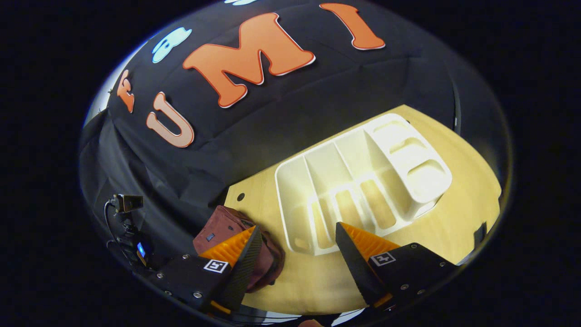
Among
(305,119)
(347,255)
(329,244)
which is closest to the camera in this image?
(347,255)

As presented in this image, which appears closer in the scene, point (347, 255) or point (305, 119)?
point (347, 255)

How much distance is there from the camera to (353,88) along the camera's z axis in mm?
410

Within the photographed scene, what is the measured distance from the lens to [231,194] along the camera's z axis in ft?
2.51

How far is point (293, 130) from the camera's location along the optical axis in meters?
0.56

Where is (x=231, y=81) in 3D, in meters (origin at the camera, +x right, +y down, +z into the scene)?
(-0.184, -0.301, 0.349)

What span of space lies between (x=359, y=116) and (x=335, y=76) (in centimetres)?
23.6

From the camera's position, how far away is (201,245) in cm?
40.5

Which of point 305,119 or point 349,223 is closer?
point 349,223

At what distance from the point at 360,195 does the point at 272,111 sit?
0.41 m

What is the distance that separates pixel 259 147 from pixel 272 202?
0.864 ft

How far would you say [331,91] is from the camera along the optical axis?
0.42m

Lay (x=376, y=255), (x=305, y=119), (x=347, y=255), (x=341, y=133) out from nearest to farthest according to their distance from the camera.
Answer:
(x=376, y=255) < (x=347, y=255) < (x=305, y=119) < (x=341, y=133)

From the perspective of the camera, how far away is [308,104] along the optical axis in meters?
0.46

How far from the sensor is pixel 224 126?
49.4cm

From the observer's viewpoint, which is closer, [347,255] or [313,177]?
[347,255]

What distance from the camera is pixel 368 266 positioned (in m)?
0.06

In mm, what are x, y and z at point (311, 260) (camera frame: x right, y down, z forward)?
(53, 276, 305)

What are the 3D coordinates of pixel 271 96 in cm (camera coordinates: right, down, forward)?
(-6.5, -26.1, 41.8)

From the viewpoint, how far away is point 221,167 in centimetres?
68.7

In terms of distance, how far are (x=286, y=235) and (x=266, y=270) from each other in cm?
16.6

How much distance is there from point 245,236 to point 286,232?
0.17 metres

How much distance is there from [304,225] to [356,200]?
0.16 metres
